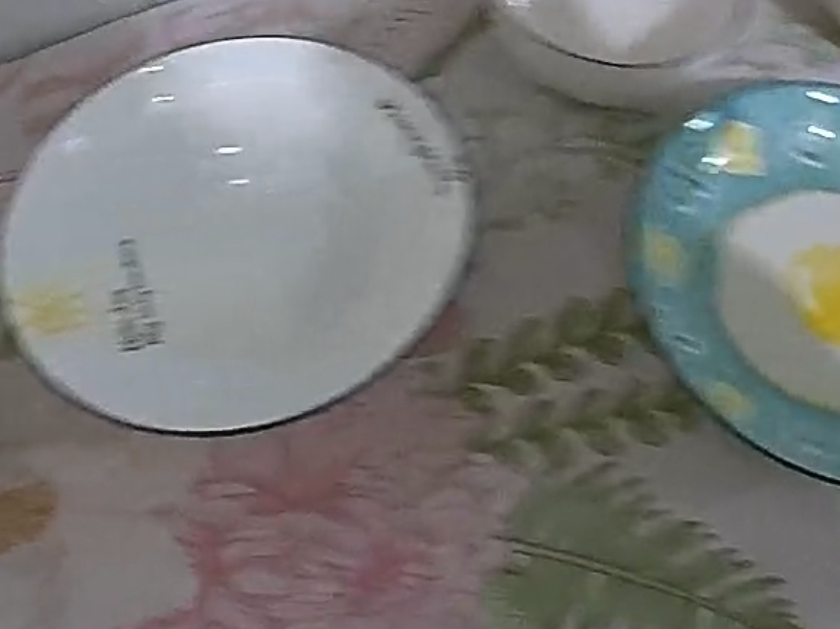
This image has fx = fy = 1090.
After a left-right mirror of this image, would the part of the white deep plate at [245, 226] sit in the left or right half?
Right
To push the white deep plate at [245, 226] aside, should the gripper travel along the right or left part of the frame?
Left
